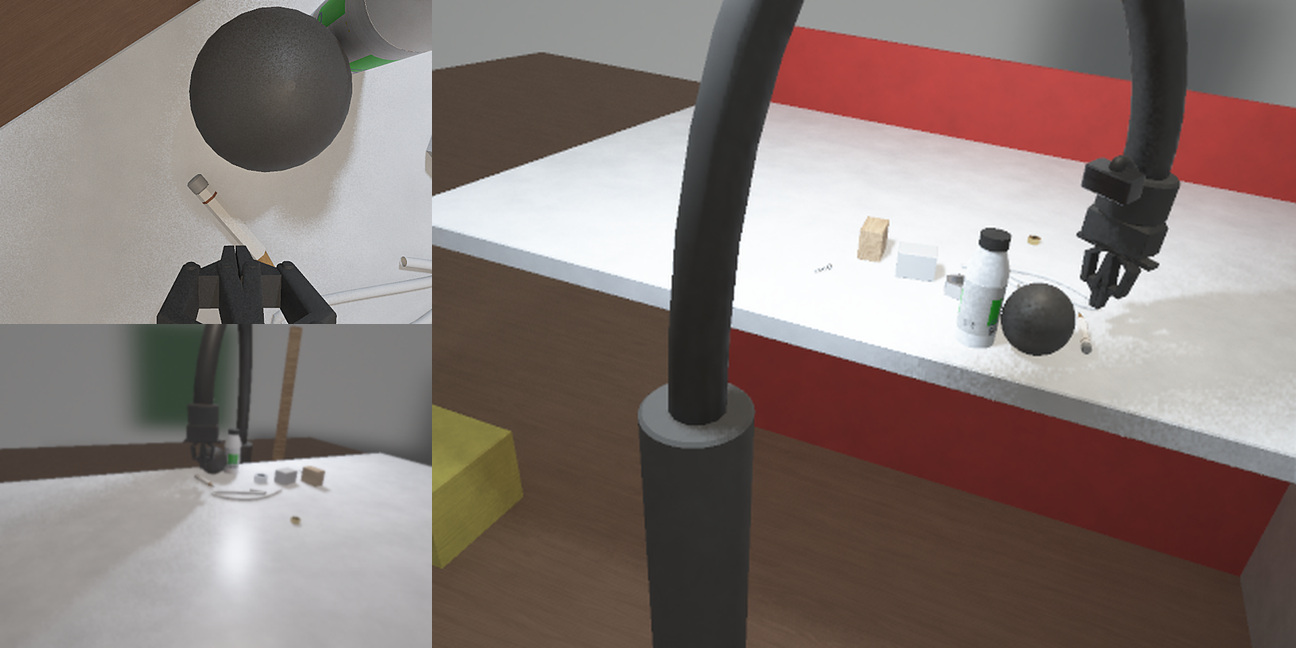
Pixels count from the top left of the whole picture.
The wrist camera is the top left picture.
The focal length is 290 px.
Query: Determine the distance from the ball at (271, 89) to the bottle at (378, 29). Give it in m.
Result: approximately 0.044 metres
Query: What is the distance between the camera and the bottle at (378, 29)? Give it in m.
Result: approximately 0.102 metres
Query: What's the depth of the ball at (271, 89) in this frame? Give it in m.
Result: approximately 0.102 metres
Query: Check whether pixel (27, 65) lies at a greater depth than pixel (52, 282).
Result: yes
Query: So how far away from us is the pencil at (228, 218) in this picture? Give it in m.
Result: approximately 0.174 metres
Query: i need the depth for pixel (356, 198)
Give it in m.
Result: approximately 0.186 metres
